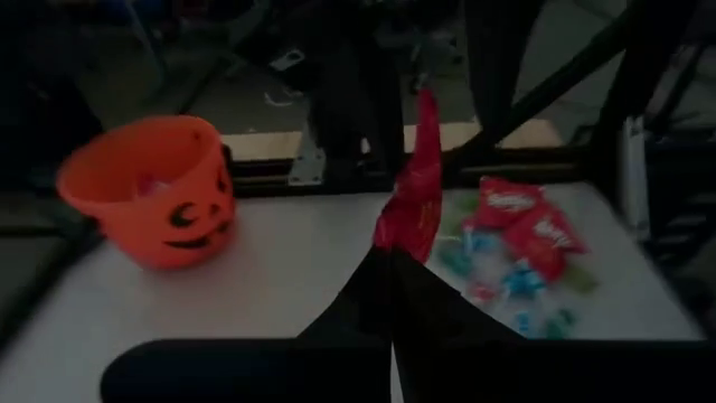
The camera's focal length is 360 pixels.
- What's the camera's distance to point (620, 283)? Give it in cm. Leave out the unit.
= 39.0
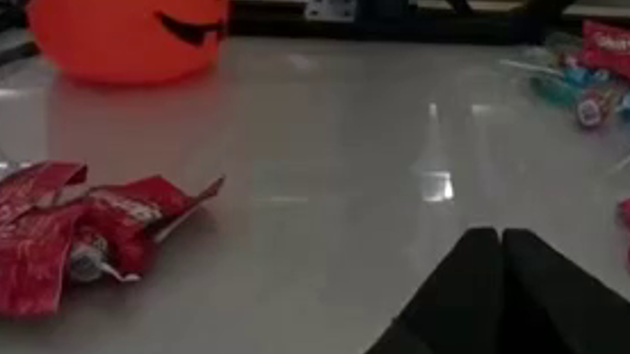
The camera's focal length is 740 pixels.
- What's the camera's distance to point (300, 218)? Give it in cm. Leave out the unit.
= 43.6
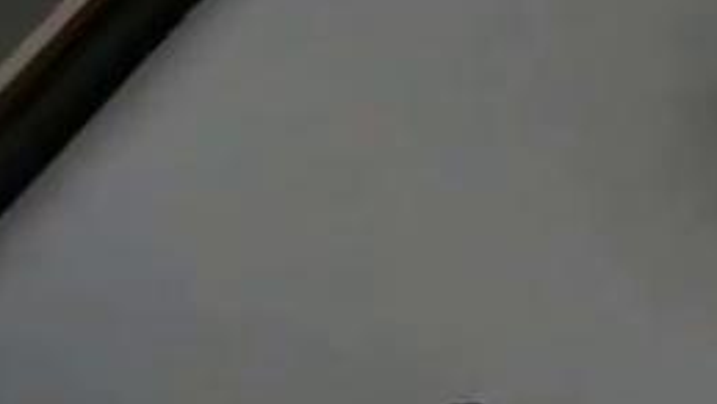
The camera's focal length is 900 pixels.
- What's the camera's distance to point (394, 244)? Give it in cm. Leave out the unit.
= 32.7
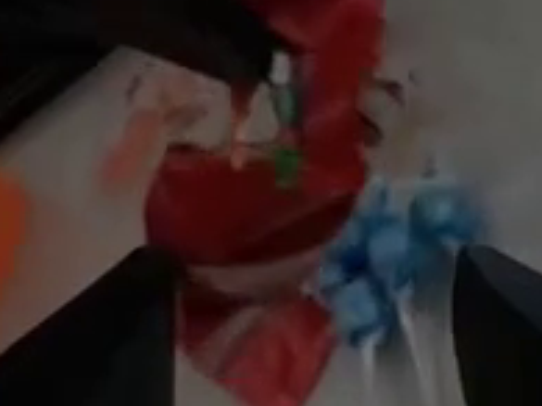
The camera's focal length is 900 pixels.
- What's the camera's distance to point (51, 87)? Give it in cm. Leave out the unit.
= 53.5
